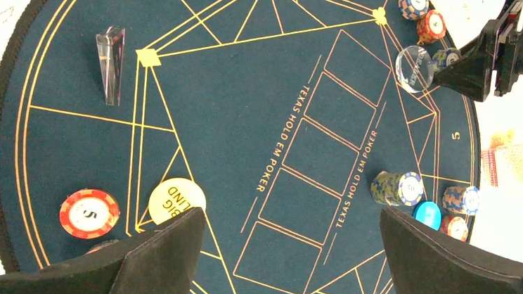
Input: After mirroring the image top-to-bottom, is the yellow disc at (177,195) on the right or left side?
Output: left
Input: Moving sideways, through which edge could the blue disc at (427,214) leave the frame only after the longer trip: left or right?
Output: left
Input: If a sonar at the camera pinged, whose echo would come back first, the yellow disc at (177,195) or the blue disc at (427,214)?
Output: the yellow disc
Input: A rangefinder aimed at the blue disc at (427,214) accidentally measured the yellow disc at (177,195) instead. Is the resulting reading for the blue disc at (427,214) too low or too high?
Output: too low
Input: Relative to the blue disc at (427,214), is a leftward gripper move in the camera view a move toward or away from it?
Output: away from
